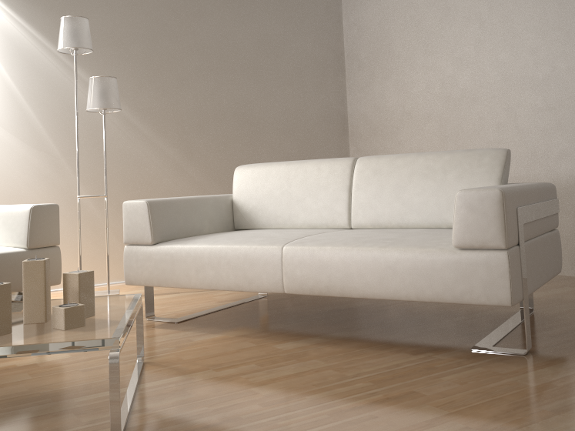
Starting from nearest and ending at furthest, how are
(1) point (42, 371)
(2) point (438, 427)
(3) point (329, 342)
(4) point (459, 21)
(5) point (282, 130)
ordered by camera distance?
(2) point (438, 427), (1) point (42, 371), (3) point (329, 342), (4) point (459, 21), (5) point (282, 130)

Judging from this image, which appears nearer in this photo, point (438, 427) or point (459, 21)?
point (438, 427)

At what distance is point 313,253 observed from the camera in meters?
2.64

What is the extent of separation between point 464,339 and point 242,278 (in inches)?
35.5

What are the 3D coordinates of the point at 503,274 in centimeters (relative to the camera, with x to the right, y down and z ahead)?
(71, 19, 226)

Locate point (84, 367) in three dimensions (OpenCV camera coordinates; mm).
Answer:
(-728, 538, 2503)

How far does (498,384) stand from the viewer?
2080 millimetres

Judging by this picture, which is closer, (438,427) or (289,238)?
(438,427)

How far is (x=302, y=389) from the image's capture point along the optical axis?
213cm

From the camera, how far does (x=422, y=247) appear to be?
2.42 metres

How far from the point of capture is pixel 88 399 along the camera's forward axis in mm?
2130

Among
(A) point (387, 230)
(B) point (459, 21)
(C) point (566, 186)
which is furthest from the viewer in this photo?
(B) point (459, 21)

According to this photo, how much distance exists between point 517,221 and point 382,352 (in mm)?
675

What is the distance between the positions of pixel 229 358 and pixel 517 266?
1.07m

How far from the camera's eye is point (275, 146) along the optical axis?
5.33m

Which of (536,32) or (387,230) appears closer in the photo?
(387,230)

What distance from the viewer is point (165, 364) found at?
98.0 inches

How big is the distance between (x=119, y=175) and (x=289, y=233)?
6.66 feet

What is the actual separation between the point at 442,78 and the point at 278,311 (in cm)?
231

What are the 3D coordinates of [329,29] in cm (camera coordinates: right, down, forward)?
(36, -158, 560)

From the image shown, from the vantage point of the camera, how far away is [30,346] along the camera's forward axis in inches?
69.1

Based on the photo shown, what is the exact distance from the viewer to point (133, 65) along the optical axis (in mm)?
4674

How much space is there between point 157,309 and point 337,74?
9.40 ft
